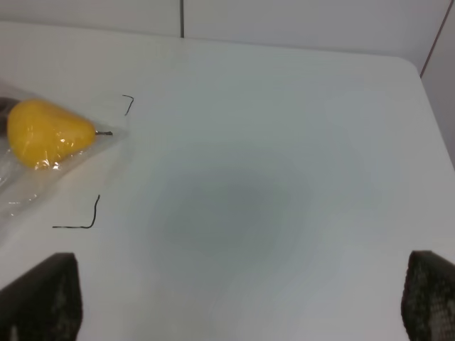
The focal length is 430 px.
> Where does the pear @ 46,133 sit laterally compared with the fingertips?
left 20.8 cm
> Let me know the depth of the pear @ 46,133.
around 49.3 cm
